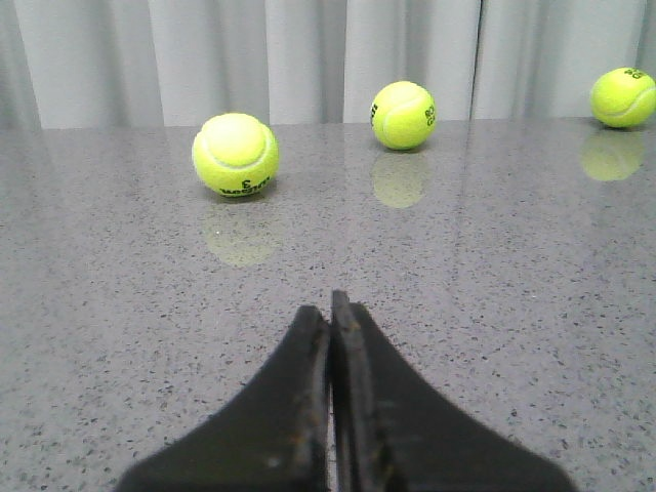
> Find the depth of the point at (197, 421).
0.203 m
> What's the distance to the point at (217, 322) from the camera position?
0.265 m
> is the camera less than 1 m away from the point at (282, 200)
(yes/no)
Yes
> When you look at this photo, can you tell me which of the two, the point at (625, 351) or the point at (96, 104), is positioned farther away from the camera that took it?
The point at (96, 104)
> How much further away from here is the point at (97, 122) than the point at (132, 322)?
0.393 m
> dist the point at (282, 200) to the point at (96, 104)?
0.371 m
